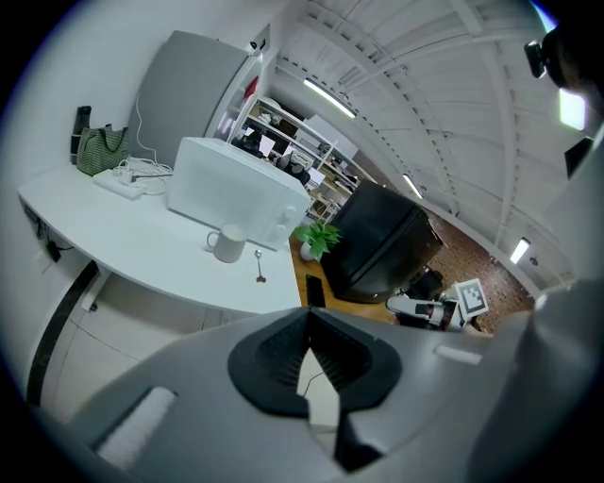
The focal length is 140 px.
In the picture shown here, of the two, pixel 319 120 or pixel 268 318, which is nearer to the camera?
pixel 268 318

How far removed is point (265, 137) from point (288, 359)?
115.59 inches

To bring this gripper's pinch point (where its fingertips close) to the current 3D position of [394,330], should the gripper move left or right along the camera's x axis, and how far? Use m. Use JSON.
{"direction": "right", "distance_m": 0.044}

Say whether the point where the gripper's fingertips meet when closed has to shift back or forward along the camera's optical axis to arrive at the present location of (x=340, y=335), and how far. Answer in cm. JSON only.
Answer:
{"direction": "back", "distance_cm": 3.8}

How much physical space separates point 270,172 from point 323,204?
3236 millimetres

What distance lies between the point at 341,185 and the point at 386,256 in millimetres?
3375

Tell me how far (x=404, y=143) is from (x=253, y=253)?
399.0cm

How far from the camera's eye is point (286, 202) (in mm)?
458

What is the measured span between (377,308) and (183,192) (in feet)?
3.320

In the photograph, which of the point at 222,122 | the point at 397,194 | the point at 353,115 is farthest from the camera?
the point at 353,115

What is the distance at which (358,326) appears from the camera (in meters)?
0.075

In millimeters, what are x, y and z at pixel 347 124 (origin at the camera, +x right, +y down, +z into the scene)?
(1168, -3098, 3133)

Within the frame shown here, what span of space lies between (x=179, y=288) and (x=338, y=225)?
0.689m

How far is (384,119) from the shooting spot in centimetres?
225.8

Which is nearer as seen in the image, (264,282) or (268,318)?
(268,318)

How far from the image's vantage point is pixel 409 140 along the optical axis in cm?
230.4

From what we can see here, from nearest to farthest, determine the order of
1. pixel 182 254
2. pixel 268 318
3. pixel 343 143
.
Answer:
pixel 268 318 → pixel 182 254 → pixel 343 143

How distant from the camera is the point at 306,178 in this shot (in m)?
1.811

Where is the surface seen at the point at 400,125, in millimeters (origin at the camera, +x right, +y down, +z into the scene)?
(1948, -2296, 2100)

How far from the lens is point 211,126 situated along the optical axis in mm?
549

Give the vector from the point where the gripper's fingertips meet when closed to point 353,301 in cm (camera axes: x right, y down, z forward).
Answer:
(22.7, 24.5, 52.0)

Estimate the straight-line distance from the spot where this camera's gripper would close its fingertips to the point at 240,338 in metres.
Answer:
0.064

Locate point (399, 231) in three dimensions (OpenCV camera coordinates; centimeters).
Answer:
(33.5, -2.6, 44.6)

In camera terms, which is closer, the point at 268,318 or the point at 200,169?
the point at 268,318

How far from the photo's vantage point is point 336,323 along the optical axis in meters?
0.082

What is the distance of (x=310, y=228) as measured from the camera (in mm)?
639

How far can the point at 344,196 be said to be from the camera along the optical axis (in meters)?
3.547
